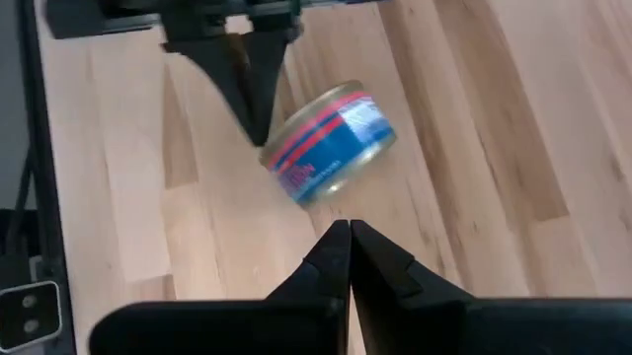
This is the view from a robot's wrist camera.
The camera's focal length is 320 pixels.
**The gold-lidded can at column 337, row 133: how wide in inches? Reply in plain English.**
I'd estimate 1.8 inches.

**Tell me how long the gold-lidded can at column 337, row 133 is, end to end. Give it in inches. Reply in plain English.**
It comes to about 2.8 inches.

